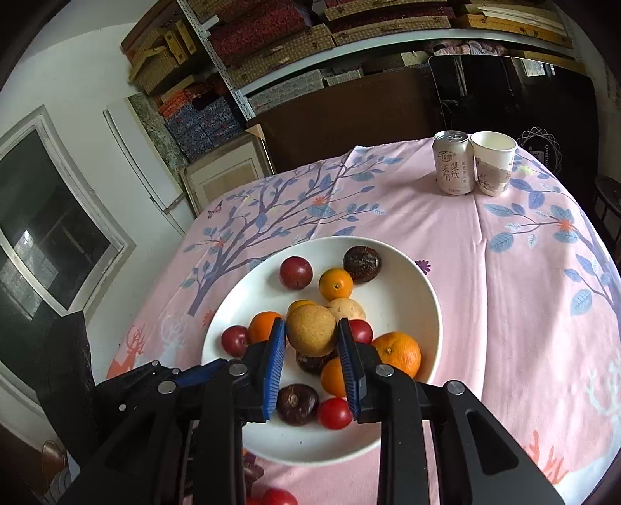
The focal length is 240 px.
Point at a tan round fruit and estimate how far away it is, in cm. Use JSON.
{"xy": [311, 330], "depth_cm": 12.0}
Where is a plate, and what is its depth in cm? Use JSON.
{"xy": [411, 288], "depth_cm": 22.0}
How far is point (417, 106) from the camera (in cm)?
78.6
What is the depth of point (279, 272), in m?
0.316
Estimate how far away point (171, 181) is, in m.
1.309
